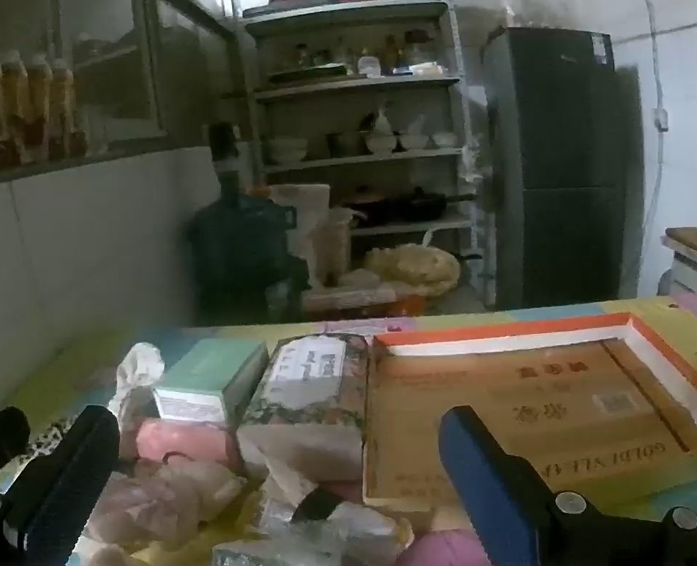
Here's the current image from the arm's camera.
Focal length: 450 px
Along the camera's viewing axis, the spot at <40, 135> is 0.525m out.
Measured from the camera, the spot at <219, 526> is 0.256m away.
Of the spot at <105, 506> and the spot at <153, 89>, the one nearer the lens is the spot at <105, 506>.
The z-distance from the camera to the spot at <553, 418> is 0.331m.
The picture puts the spot at <166, 45> at a depth of 1.262m.
The Euclidean distance from the spot at <40, 135> to the spot at <166, 45> measures 0.948m.
The distance from the spot at <153, 89> to the spot at <219, 526> is 1.276m.
Measured point to point, the spot at <553, 418> and the spot at <596, 116> are 1.931m apart.
